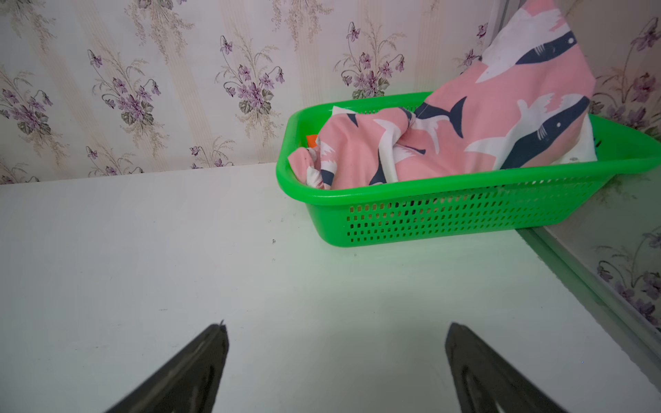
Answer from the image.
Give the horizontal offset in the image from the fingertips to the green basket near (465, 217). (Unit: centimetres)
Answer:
Roughly 14.5 cm to the right.
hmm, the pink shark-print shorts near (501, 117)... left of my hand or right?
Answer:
Right, I think.
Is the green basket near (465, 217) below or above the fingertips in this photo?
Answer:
In the photo, the green basket near (465, 217) is above the fingertips.
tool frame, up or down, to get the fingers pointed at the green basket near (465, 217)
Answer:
You'd move down.
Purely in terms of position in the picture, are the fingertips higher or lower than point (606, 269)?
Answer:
In the picture, the fingertips appear lower than point (606, 269).
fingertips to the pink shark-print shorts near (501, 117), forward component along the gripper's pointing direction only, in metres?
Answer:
That'd be 0.186 m.
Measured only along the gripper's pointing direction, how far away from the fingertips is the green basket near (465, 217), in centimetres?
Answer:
About 15.8 cm, forward only.
